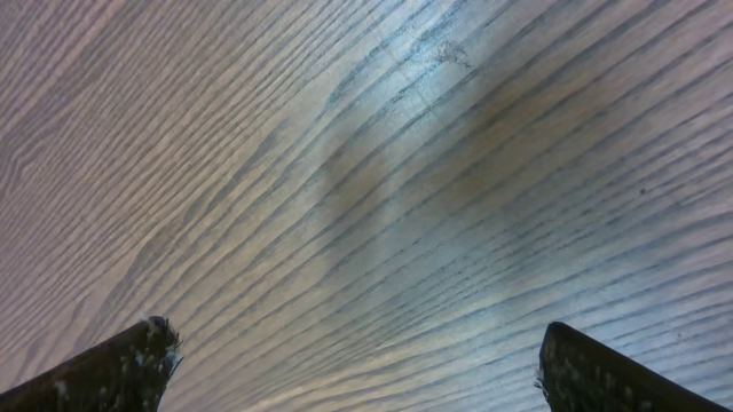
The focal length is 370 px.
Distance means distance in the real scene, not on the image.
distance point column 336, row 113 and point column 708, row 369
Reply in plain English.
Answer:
Somewhere around 7.5 in.
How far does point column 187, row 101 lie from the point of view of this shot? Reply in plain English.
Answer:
Somewhere near 7.1 in.
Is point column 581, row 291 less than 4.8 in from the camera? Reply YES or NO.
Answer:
NO.
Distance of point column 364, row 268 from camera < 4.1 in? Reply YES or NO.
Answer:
NO.
